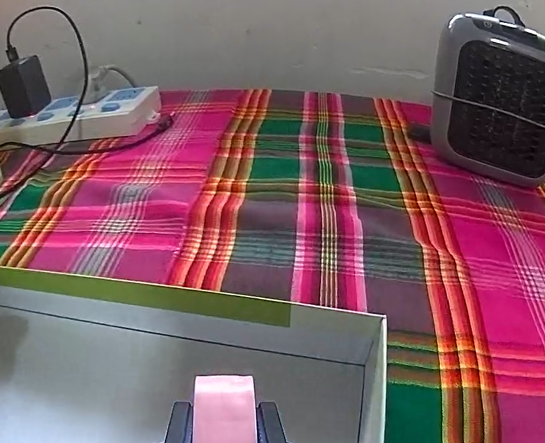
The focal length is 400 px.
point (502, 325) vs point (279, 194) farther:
Point (279, 194).
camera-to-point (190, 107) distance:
0.413 m.
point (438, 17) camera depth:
0.441 m.
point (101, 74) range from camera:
0.401 m.
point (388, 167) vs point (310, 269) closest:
Point (310, 269).
